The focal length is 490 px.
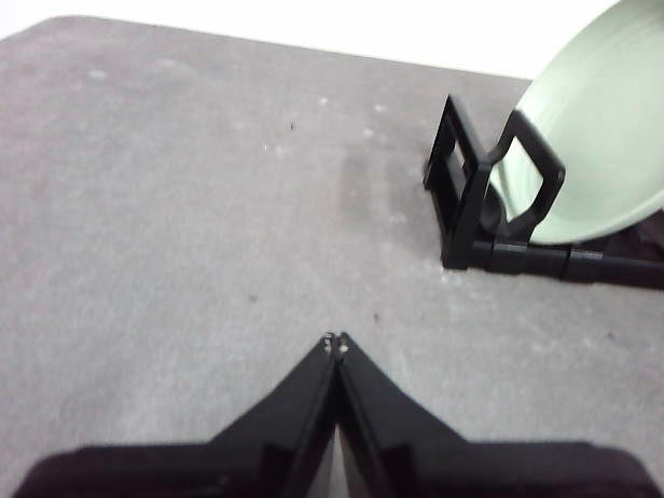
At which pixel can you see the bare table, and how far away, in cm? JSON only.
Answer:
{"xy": [177, 206], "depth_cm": 35.2}

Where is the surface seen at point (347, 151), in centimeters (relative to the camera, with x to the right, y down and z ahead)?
(1.5, -9.1, 45.8)

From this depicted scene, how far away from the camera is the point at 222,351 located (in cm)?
25.4

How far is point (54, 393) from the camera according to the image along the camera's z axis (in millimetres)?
224

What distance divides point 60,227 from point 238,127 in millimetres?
201

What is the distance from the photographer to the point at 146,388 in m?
0.232

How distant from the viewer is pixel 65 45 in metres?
0.582

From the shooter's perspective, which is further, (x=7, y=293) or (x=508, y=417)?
(x=7, y=293)

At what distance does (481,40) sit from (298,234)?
51.1cm

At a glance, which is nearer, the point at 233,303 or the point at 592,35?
the point at 233,303

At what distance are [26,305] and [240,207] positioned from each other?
150 millimetres

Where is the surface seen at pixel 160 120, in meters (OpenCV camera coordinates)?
(-0.159, -0.119, 0.457)

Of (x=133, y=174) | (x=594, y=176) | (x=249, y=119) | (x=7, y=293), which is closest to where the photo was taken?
(x=7, y=293)

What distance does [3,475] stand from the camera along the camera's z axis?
19.3cm

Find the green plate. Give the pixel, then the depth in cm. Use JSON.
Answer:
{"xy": [603, 142], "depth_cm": 34.4}

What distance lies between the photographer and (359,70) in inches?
25.64

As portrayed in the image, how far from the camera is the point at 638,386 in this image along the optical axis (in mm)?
266

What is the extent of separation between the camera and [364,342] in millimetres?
271

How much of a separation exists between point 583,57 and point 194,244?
13.09 inches
